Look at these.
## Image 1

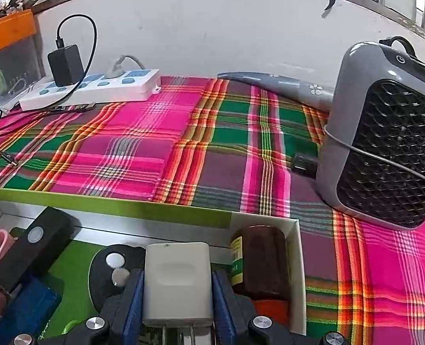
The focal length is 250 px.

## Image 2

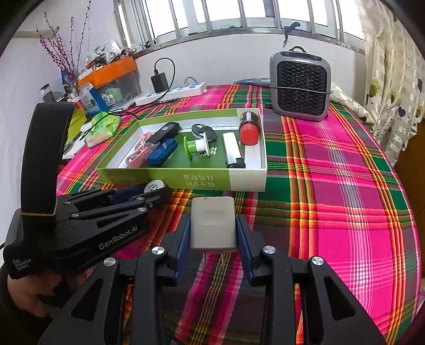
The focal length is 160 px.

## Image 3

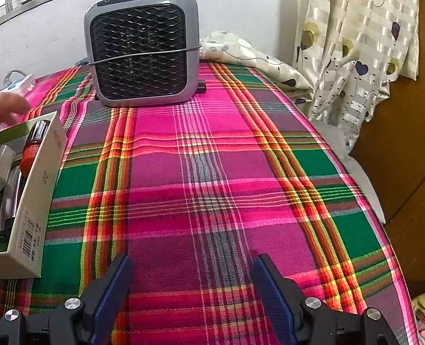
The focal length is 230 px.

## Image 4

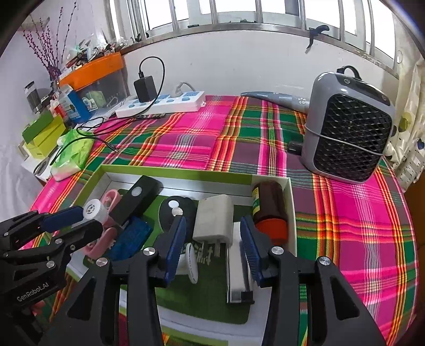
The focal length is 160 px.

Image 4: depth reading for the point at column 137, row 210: 6.2 inches
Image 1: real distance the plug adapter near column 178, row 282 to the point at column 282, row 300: 2.0 inches
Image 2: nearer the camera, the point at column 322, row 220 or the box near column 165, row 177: The point at column 322, row 220
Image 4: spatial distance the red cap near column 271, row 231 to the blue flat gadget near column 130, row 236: 5.1 inches
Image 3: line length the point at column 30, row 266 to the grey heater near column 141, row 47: 7.9 inches
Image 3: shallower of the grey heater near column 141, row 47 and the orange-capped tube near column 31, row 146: The orange-capped tube
